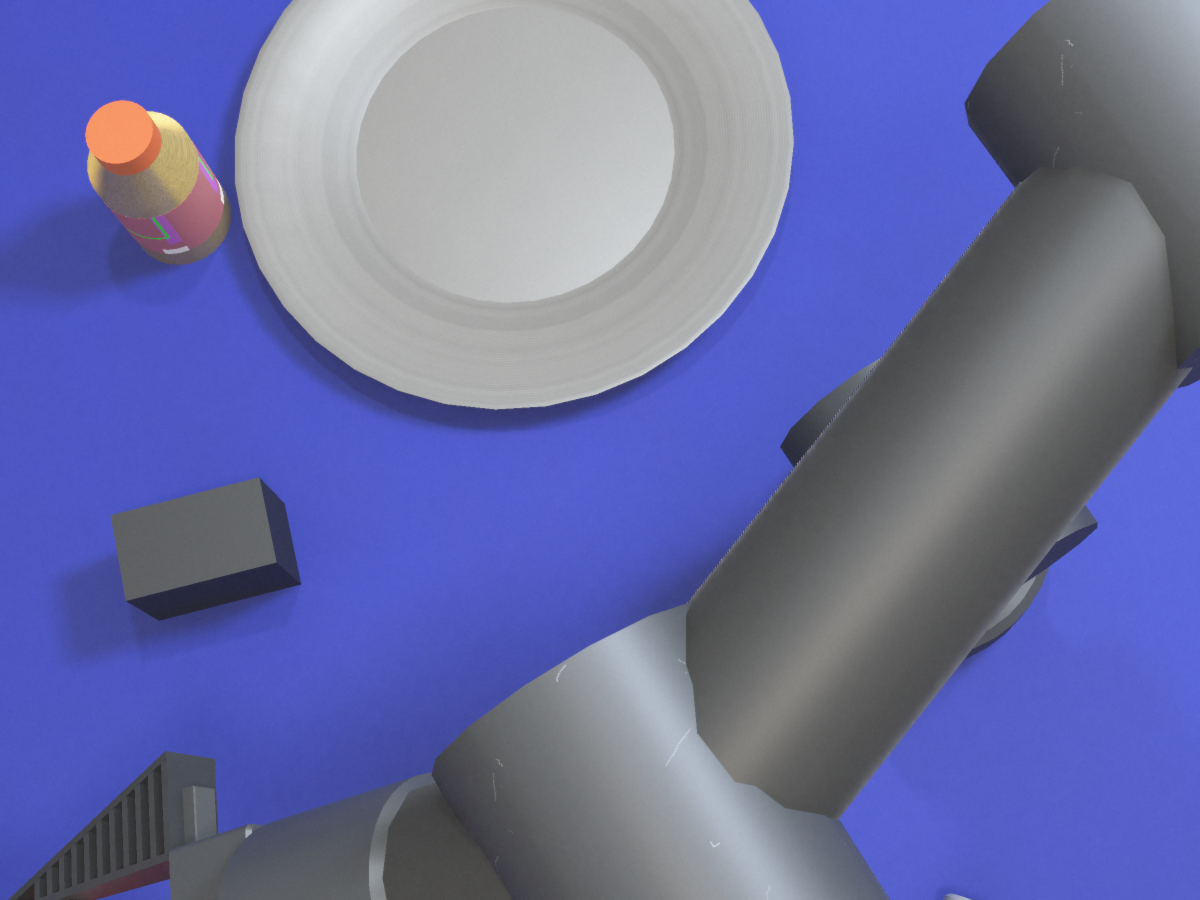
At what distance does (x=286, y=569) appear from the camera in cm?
85.2

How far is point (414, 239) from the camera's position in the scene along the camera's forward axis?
0.92 m

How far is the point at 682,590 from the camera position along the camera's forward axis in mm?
867

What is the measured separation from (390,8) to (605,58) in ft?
0.36

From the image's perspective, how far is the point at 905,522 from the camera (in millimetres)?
487

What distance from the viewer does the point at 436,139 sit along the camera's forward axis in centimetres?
93.0

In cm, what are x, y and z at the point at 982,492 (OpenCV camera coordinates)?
(9.8, 1.1, 48.7)

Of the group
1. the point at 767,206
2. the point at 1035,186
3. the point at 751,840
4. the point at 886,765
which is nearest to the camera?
the point at 751,840

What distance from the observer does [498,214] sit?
917 mm

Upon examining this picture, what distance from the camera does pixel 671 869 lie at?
47.2 cm

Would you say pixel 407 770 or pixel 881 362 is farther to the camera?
pixel 407 770

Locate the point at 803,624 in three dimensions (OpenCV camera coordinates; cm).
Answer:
(5.2, 4.4, 48.6)

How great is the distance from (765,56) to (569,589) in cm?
27.3

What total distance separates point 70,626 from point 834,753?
498 mm

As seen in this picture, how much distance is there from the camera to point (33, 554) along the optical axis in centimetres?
89.3

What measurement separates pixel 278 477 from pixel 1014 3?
424 millimetres

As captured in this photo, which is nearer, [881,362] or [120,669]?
[881,362]

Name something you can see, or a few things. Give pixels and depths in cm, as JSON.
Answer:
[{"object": "bottle", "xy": [156, 183], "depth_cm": 85.3}, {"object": "plate", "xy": [512, 184], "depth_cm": 92.1}]
